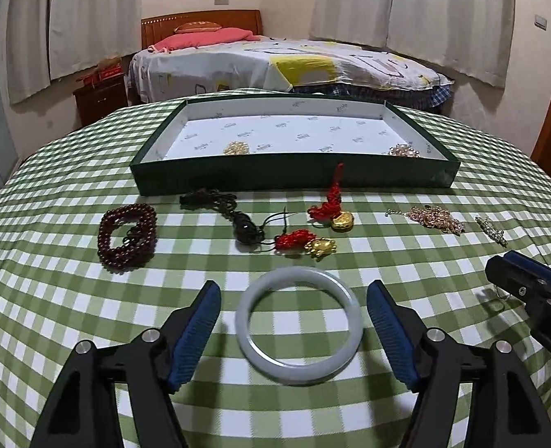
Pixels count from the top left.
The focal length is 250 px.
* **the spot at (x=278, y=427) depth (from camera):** 9.1cm
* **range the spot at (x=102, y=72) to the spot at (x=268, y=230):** 226.5cm
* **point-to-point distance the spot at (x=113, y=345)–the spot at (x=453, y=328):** 21.0cm
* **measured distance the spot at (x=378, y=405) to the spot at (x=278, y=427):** 5.1cm
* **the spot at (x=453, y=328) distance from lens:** 12.1cm
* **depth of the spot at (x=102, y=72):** 142.7cm
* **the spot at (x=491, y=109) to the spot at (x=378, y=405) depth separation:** 96.6cm
